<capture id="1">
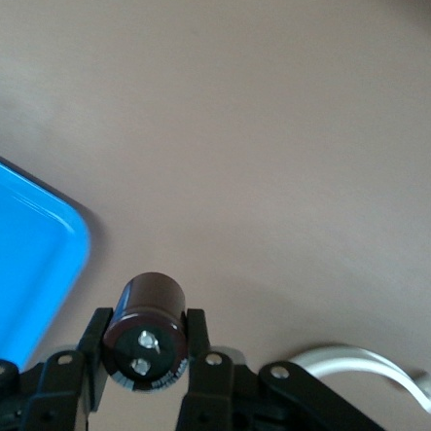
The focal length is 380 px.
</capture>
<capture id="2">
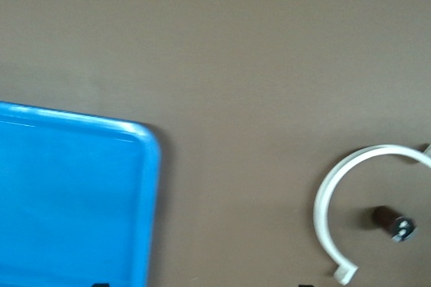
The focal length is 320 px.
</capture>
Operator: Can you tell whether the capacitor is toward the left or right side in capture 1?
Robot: Left.
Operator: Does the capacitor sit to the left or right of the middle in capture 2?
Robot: Right.
